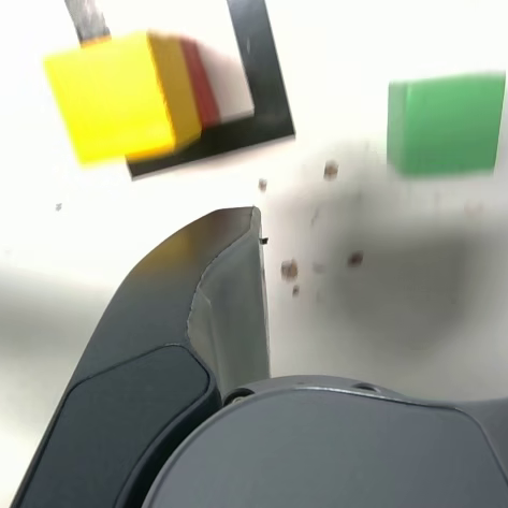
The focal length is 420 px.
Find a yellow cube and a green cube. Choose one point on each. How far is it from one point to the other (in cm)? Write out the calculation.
Yellow cube: at (122, 91), depth ≈ 14.7 cm
Green cube: at (445, 120), depth ≈ 17.5 cm
Offset in the image plane ≈ 12.7 cm
Depth offset = 17.5 - 14.7 = 2.8 cm
Total distance = sqrt(offset in the image plane^2 + depth offset^2) = sqrt(12.7^2 + 2.8^2) = 13.0 cm
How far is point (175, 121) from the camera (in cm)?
15.6
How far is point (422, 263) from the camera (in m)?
0.247
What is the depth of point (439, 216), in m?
0.234
